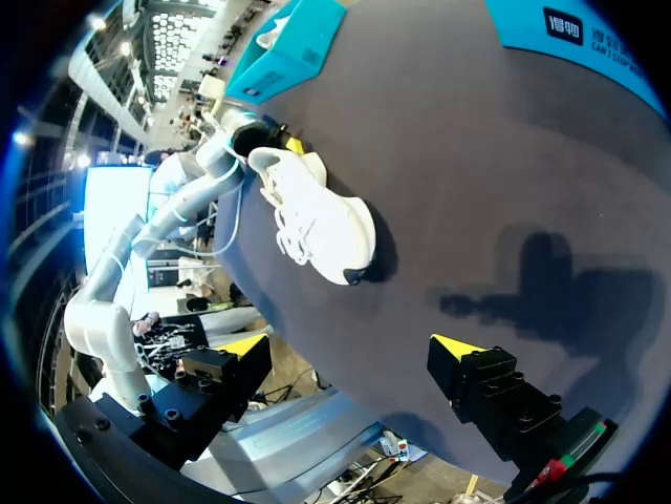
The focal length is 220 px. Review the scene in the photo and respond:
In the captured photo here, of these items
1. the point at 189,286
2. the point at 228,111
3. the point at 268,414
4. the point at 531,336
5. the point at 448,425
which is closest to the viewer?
the point at 531,336

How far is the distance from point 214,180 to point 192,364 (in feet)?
1.930

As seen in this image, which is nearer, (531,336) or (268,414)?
(531,336)

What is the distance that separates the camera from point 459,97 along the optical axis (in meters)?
0.210

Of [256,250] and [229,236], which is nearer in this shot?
[256,250]

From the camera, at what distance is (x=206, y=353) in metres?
0.073

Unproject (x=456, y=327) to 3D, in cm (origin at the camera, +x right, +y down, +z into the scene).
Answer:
(13.0, 8.4, 23.9)

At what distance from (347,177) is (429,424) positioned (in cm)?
41.8

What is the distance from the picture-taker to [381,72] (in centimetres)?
28.4

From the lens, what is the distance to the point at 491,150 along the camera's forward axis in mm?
198

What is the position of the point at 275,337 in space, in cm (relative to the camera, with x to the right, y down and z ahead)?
(-77.6, 81.9, 208.0)

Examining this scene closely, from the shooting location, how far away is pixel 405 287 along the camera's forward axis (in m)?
0.286

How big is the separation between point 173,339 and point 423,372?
6.052 feet

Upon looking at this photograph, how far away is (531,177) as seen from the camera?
0.171 meters

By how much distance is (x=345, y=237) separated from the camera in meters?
0.267

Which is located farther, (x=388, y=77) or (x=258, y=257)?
(x=258, y=257)

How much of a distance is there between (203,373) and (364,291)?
27.9cm

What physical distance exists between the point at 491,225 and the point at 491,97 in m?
0.172

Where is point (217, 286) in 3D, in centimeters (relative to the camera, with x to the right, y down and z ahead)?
(-237.9, 50.2, 341.9)

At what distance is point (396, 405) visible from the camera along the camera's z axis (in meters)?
0.292

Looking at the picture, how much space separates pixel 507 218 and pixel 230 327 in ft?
6.570

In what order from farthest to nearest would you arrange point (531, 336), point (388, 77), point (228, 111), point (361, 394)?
point (228, 111), point (361, 394), point (388, 77), point (531, 336)

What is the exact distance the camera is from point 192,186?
0.479 metres
